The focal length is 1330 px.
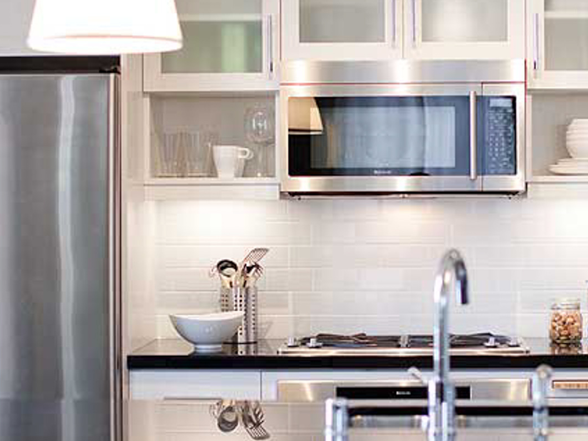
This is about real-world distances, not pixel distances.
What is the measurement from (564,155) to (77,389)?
77.0 inches

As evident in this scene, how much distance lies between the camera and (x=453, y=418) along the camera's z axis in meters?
2.71

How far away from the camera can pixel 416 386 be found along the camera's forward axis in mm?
4292

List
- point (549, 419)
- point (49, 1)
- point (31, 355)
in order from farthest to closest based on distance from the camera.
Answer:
point (31, 355)
point (549, 419)
point (49, 1)

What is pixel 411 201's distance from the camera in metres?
4.95

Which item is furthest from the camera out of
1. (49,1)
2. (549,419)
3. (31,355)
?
(31,355)

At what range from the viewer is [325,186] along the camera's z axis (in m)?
4.57

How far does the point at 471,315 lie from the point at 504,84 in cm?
93

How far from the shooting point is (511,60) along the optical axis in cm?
452

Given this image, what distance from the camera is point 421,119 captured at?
4530mm

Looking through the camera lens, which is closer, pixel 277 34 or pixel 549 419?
pixel 549 419

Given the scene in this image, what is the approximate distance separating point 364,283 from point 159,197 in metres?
0.85

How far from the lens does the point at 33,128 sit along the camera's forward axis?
4327 millimetres

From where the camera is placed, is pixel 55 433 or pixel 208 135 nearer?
pixel 55 433

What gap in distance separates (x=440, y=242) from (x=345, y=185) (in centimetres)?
59

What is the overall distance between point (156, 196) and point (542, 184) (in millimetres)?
1353

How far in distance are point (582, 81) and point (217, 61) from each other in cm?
128

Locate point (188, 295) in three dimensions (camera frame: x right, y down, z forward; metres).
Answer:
(-0.40, 0.28, 5.03)

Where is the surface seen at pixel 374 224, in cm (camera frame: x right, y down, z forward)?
(30, 1, 497)

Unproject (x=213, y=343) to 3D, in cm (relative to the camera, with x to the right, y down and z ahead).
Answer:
(-28, 43, 460)

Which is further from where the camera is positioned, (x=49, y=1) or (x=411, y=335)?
(x=411, y=335)

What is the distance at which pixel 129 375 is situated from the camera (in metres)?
4.41

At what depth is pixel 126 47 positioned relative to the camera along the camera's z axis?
268cm
